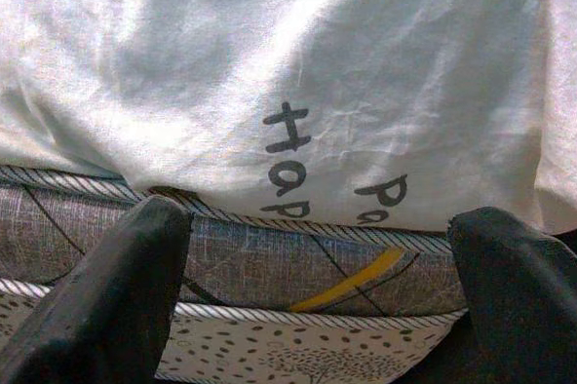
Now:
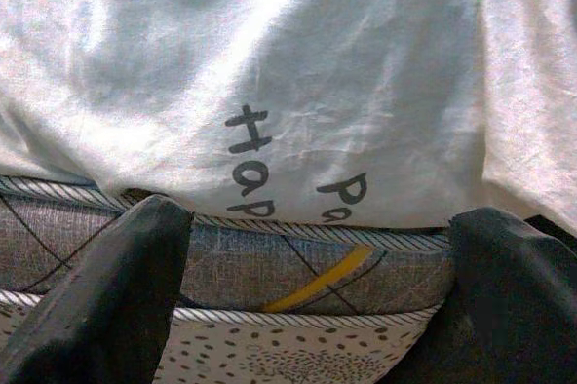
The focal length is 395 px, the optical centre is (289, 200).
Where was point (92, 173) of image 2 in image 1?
[121, 169]
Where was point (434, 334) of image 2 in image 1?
[459, 337]
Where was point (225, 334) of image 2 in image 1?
[247, 331]
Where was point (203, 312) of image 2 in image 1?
[227, 309]
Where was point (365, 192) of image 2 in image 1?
[404, 195]
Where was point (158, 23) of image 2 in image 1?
[195, 13]
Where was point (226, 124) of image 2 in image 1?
[264, 122]
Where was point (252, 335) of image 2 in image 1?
[275, 333]
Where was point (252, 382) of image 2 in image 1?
[271, 376]
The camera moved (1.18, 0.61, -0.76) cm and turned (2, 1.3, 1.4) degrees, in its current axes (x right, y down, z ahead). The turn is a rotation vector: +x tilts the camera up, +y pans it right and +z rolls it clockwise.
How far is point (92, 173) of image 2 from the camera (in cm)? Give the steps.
Same point in image 1: (121, 169)
Lens distortion: small
Without the rotation = (121, 169) rotated by (-2, -1.3, -1.4) degrees = (110, 187)
Parallax in x = 110 - 92 = 18 px
Pixels from centre = 110 - 289 = -179 px
Depth = (focal length * move right - pixels from centre * move ahead) / parallax = (395 * 1.18 - (-179) * (-0.76)) / 18 = (466.1 - 136.04) / 18 = 330.06 / 18 = 18.3 cm
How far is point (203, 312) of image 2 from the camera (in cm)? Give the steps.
Same point in image 1: (227, 309)
Lens distortion: small
Without the rotation = (227, 309) rotated by (-2, -1.3, -1.4) degrees = (220, 326)
Parallax in x = 220 - 203 = 17 px
Pixels from centre = 220 - 289 = -69 px
Depth = (focal length * move right - pixels from centre * move ahead) / parallax = (395 * 1.18 - (-69) * (-0.76)) / 17 = (466.1 - 52.44) / 17 = 413.66 / 17 = 24.3 cm
